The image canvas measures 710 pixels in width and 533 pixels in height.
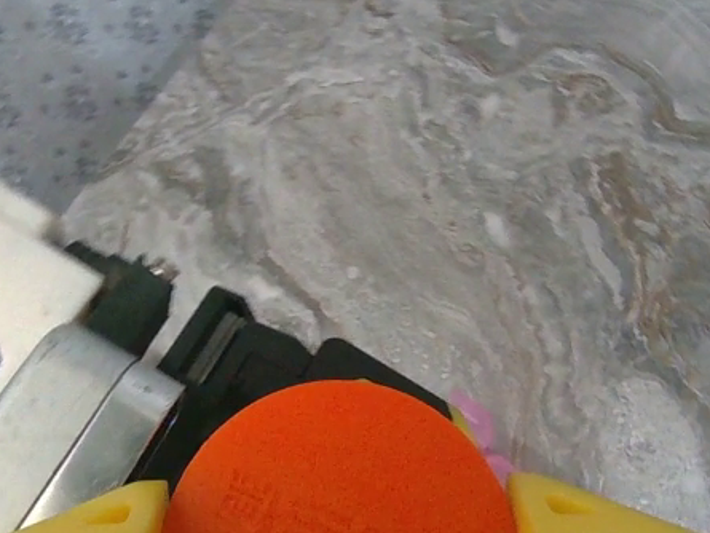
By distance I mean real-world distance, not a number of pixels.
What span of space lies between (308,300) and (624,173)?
0.810ft

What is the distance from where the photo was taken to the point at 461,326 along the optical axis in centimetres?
43.4

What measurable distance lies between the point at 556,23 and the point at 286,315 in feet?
1.048

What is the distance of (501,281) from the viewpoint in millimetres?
436

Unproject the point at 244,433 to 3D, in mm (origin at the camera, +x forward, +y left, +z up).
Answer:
(82, 15, -22)

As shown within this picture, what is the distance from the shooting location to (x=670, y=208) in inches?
16.09

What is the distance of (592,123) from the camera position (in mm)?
457

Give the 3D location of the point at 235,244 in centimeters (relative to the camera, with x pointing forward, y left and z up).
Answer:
(55.4, 10.7, 1.9)

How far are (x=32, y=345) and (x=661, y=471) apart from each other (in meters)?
0.349

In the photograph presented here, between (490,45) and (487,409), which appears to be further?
(490,45)

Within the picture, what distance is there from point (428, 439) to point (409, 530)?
12 millimetres

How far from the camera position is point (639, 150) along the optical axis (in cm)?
43.4

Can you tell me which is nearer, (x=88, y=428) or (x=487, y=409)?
(x=88, y=428)

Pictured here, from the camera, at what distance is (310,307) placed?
493 mm

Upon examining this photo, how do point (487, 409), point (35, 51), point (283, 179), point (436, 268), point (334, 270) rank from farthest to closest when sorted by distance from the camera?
point (35, 51)
point (283, 179)
point (334, 270)
point (436, 268)
point (487, 409)

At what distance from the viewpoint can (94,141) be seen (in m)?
0.738

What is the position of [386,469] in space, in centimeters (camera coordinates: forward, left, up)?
(7.9, -0.4, -2.6)

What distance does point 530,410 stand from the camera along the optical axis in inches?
15.43

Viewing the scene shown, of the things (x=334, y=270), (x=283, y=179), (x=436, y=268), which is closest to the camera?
(x=436, y=268)

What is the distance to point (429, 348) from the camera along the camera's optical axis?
437 millimetres

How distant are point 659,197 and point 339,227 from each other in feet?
0.770

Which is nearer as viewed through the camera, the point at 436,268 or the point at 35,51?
the point at 436,268

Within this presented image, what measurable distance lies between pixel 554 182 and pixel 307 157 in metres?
0.219
